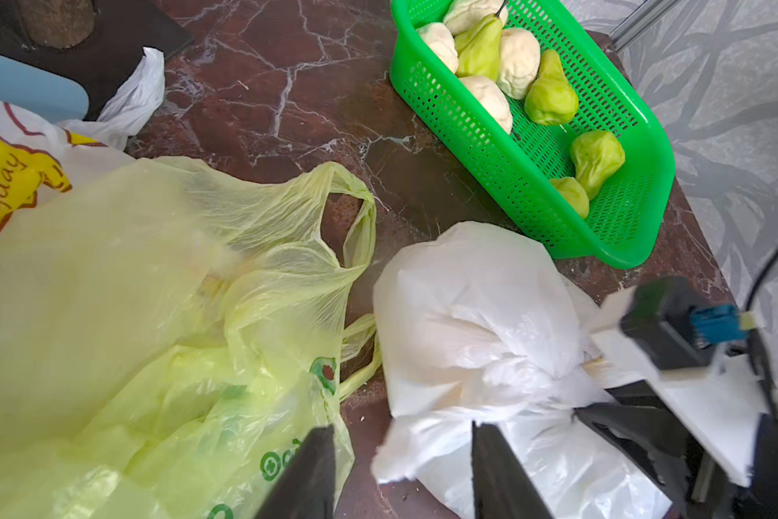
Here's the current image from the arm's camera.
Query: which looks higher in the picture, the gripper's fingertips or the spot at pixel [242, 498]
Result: The gripper's fingertips are higher in the picture.
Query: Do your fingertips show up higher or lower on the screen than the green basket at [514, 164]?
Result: In the image, the fingertips appear lower than the green basket at [514, 164].
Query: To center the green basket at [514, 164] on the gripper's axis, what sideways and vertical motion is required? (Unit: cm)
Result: Move 11 centimeters right and 4 centimeters down.
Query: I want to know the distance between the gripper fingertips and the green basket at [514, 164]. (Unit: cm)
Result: I'd put it at 33 centimeters.
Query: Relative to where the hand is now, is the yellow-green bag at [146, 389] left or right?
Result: It's left for the yellow-green bag.
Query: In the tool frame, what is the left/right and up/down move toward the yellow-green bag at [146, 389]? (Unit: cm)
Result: Move 14 centimeters left and 9 centimeters down.
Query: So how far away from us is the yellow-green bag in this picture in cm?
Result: Somewhere near 22 centimeters.
